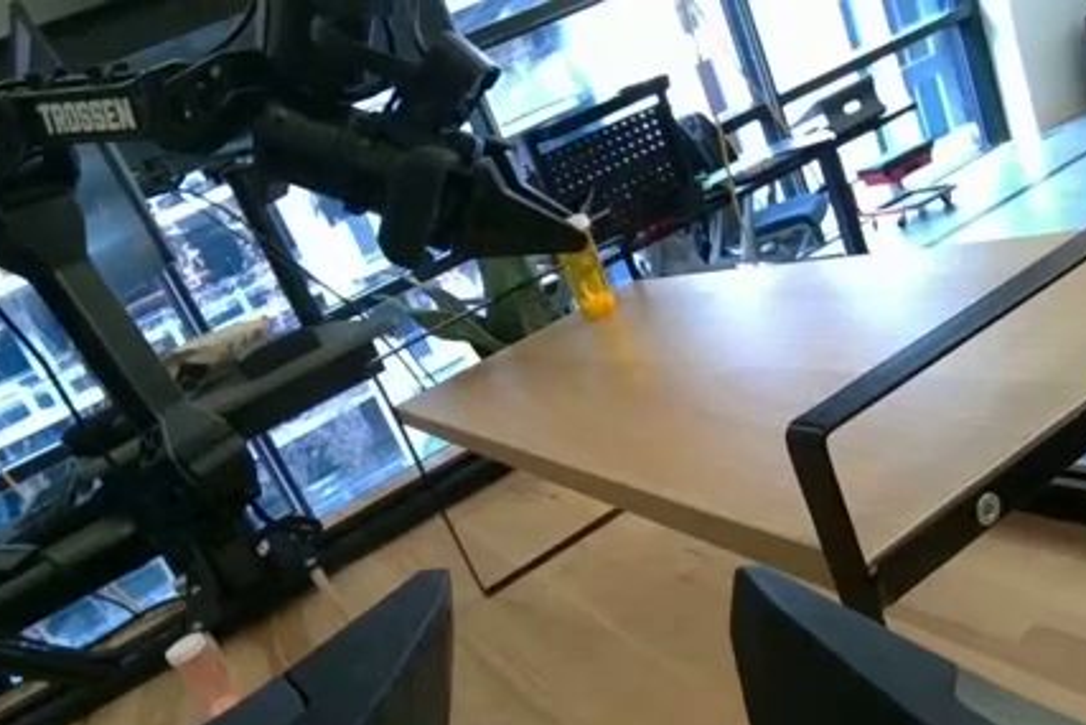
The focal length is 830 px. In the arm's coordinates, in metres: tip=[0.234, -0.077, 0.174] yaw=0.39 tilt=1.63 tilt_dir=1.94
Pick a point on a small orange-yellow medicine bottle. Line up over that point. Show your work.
Small orange-yellow medicine bottle: at (586, 281)
Spot straight below the gripper: below the picture
Offset right in the picture ~ 0.025 m
Offset up in the picture ~ 0.429 m
Picture right, in the arm's axes = (cos(yaw), sin(yaw)) = (cos(0.39), sin(0.39)) = (0.925, 0.380)
Picture up, in the arm's axes = (-sin(yaw), cos(yaw)) = (-0.380, 0.925)
Move = offset right * picture right + offset up * picture up = 0.025 * (0.925, 0.380) + 0.429 * (-0.380, 0.925) = (-0.140, 0.406) m
Goal = tip + move = (0.234, -0.077) + (-0.140, 0.406) = (0.094, 0.329) m
Distance to move = sqrt((-0.140)**2 + 0.406**2) = 0.429 m
Lined up to begin with (within 0.02 m)? 0.429 >= 0.02, so no
